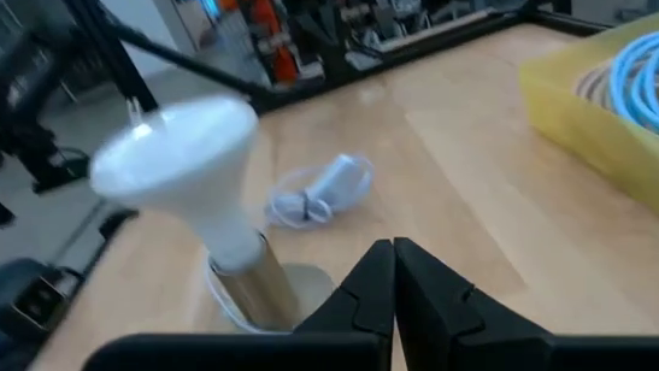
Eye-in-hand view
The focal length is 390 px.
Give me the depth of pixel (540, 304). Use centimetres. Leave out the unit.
22.9

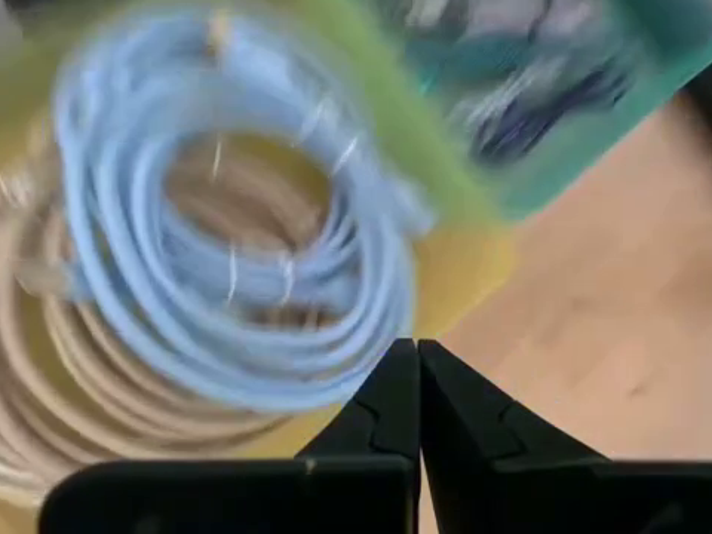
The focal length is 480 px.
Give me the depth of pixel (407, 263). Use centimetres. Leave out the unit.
21.5

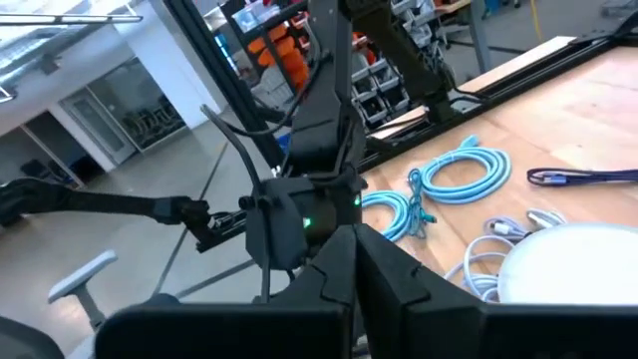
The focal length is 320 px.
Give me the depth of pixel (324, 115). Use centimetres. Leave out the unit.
33.1

